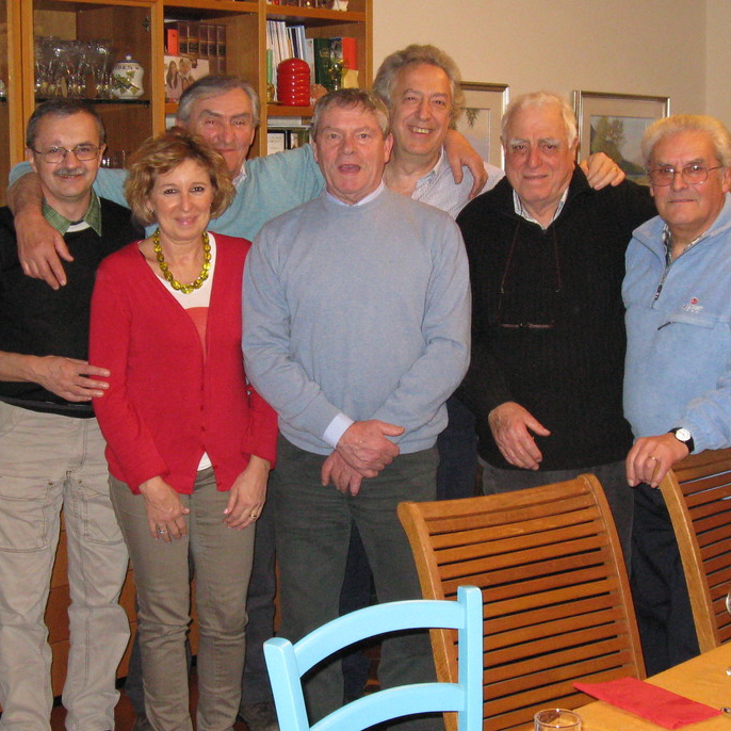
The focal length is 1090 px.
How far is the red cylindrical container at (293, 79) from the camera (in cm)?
393.2
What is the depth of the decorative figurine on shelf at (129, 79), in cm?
357.0
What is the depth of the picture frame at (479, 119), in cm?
473.0
